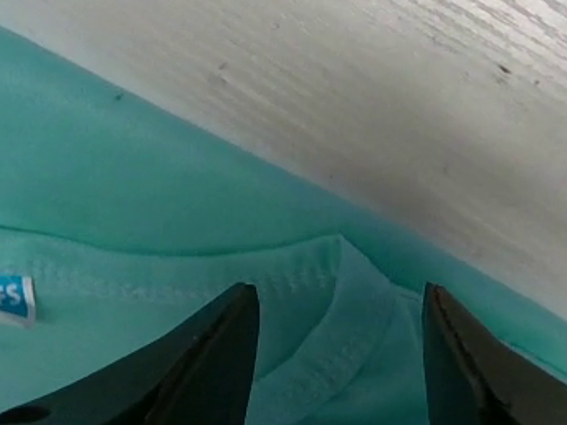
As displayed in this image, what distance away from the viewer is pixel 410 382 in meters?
0.165

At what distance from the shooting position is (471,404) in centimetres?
8.1

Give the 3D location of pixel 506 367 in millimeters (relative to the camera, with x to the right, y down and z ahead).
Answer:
(33, 23, 91)

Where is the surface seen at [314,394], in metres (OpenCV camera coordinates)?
(0.008, 0.048, 0.169)

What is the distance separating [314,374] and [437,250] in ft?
0.148

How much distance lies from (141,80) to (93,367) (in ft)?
0.260

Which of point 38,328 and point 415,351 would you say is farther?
point 38,328

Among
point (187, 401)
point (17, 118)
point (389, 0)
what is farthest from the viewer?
point (17, 118)

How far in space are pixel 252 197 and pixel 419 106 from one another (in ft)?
0.156

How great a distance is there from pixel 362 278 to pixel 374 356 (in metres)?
0.021

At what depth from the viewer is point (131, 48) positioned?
167mm

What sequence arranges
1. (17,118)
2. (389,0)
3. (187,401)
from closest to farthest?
1. (187,401)
2. (389,0)
3. (17,118)

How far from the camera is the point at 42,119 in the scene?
17.2 centimetres

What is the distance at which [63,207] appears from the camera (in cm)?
17.6

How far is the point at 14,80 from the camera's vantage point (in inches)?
6.71

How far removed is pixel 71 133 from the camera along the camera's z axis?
171 mm

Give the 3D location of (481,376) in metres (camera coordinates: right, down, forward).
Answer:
(0.028, 0.023, 0.088)

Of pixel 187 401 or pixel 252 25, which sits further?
pixel 252 25

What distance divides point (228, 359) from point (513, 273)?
0.082 meters

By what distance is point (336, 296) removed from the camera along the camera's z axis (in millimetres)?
162

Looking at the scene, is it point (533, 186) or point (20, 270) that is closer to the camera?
point (533, 186)

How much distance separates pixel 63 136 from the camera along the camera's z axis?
0.172m

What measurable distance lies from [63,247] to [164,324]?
0.109 feet
